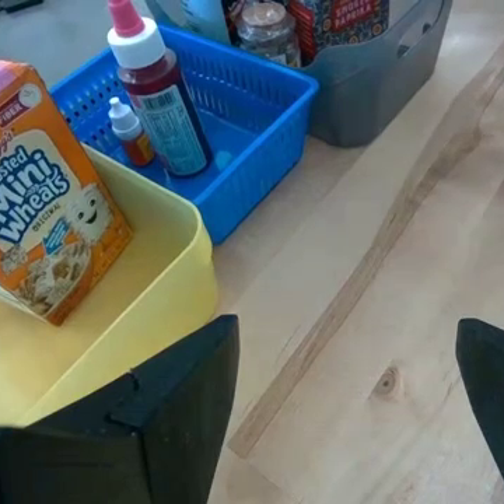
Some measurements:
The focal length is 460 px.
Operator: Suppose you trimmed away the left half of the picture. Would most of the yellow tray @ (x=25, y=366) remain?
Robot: no
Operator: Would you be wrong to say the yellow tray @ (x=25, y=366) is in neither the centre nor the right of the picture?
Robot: no
